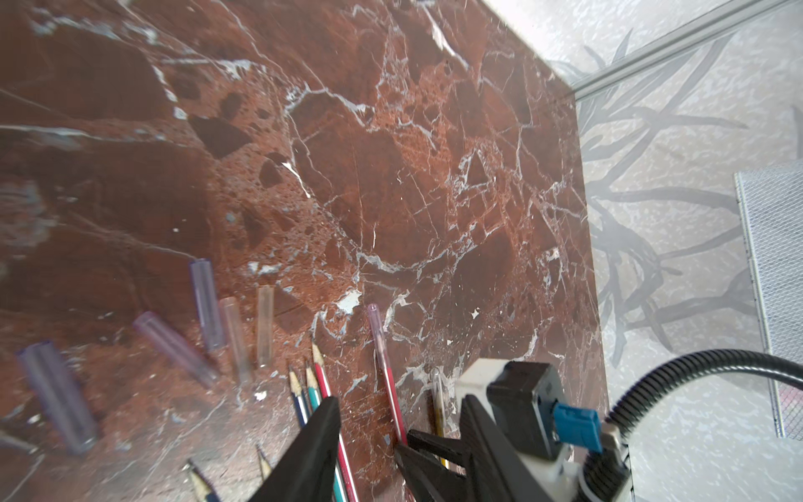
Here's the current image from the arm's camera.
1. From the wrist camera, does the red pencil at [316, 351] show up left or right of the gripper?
left
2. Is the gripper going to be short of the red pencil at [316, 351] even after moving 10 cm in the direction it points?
nope
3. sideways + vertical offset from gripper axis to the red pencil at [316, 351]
left by 5.6 cm; down by 5.4 cm
